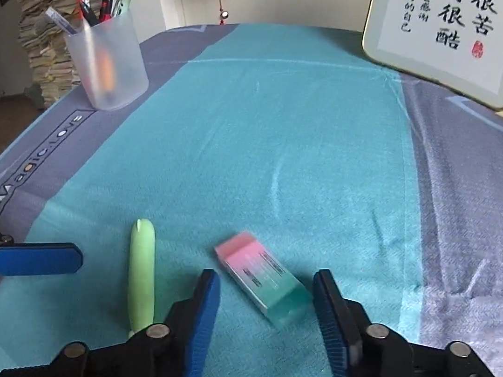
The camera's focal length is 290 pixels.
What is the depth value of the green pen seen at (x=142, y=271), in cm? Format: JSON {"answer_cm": 12.7}
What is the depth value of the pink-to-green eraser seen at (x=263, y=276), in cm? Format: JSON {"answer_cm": 12.4}
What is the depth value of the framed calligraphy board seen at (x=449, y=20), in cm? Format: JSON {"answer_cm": 21.8}
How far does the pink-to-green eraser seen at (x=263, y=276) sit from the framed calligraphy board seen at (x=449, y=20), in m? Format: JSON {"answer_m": 0.322}
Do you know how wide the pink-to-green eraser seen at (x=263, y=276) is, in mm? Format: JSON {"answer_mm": 21}
